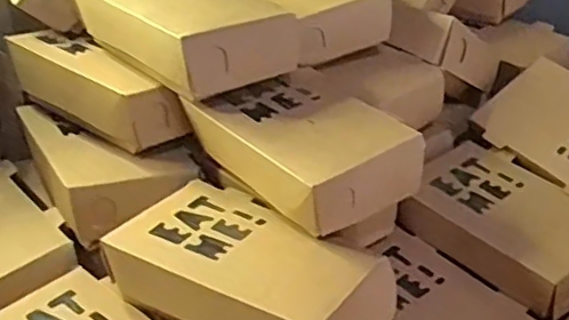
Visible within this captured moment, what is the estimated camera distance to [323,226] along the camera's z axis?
16.26 inches

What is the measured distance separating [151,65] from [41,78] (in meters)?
0.12

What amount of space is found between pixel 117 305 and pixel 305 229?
0.401 ft

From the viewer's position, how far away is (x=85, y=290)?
0.45 metres

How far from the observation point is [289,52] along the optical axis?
489mm

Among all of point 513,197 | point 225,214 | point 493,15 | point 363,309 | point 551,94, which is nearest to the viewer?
point 363,309

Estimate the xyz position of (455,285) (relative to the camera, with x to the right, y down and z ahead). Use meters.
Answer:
(0.120, 0.088, 0.480)

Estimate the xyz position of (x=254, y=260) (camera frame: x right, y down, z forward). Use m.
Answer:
(-0.017, 0.057, 0.399)

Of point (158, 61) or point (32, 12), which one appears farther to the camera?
point (32, 12)

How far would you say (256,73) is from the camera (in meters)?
0.48

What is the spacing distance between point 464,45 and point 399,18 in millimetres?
101

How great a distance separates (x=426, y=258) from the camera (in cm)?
50.0

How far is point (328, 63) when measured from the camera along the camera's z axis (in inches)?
20.90

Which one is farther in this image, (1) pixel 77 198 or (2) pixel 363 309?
(1) pixel 77 198

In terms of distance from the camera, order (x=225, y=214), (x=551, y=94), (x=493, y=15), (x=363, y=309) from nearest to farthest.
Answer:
(x=363, y=309), (x=225, y=214), (x=551, y=94), (x=493, y=15)

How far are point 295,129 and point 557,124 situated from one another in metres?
0.23

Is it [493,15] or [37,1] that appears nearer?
[37,1]

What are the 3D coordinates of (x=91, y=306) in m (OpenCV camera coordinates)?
(-0.115, 0.089, 0.432)

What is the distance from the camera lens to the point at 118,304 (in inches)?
16.93

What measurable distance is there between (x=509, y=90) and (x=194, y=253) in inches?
12.28

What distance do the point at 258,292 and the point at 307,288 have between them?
0.094ft

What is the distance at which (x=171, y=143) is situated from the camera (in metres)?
0.51

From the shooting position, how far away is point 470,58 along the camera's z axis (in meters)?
0.57
